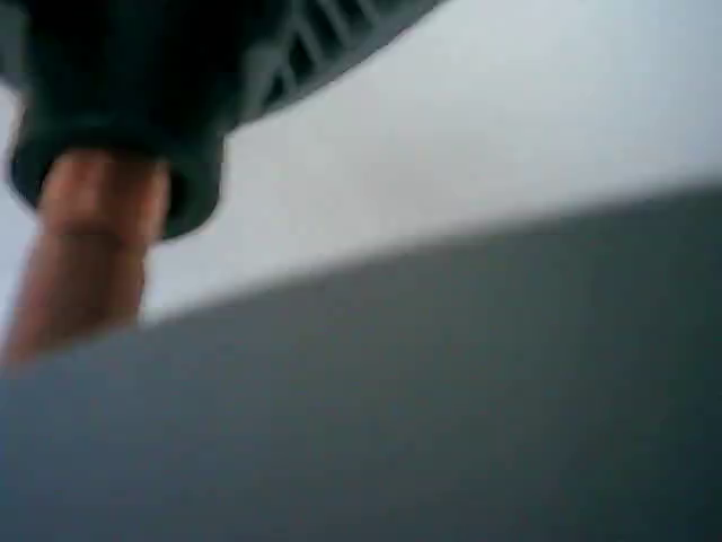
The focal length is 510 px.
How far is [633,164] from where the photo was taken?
0.32 m

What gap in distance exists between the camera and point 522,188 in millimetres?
321

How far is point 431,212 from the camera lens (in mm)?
318

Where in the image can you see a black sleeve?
(114, 102)
